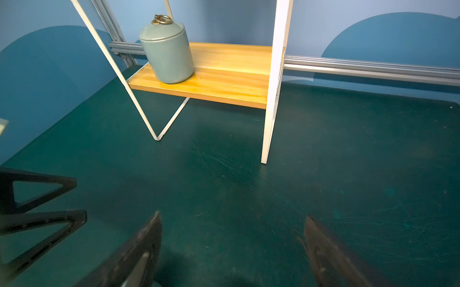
What do the fingertips have to move, sideways, up/down and forward/back, to reach the grey-blue tea canister near <163, 35>? Report lengths in inches. Number only. Count right and down and forward as positive.
Answer: (-4.2, -4.3, +9.2)
